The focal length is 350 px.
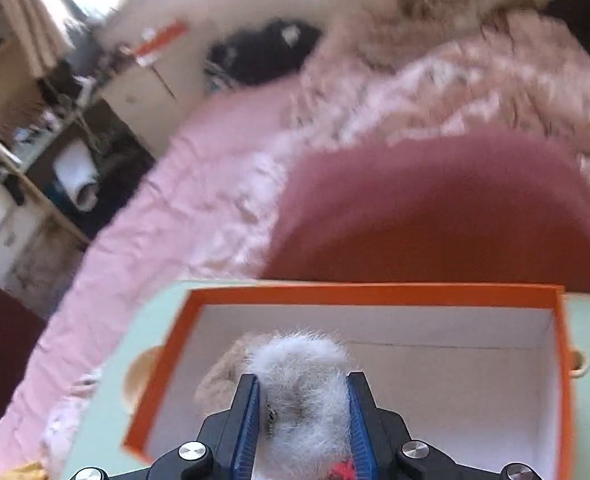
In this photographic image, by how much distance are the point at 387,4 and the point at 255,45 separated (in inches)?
19.75

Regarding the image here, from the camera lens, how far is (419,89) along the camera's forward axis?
19.35 inches

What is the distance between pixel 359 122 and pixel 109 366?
1.655ft

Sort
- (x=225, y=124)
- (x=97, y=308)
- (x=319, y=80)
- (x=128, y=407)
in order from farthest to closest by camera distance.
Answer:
(x=225, y=124), (x=319, y=80), (x=97, y=308), (x=128, y=407)

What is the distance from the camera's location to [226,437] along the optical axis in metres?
0.08

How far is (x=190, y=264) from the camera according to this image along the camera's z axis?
68.7cm

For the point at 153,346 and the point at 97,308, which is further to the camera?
the point at 97,308

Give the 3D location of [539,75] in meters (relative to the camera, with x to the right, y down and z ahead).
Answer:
(0.386, -0.286, 0.420)

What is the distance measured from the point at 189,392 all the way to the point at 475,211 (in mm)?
241

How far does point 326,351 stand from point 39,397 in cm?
87.8

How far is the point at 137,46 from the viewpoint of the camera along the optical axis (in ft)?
4.01

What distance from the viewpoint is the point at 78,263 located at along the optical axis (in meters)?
1.70

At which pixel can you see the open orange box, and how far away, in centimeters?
(563, 396), 10.9 centimeters

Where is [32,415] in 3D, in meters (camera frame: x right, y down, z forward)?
(-0.656, 0.396, 0.597)

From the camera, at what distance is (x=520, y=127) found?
41.3 centimetres

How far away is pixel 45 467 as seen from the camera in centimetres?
34.8

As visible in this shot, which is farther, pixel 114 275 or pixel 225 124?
pixel 225 124

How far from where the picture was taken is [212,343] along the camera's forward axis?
0.804 feet
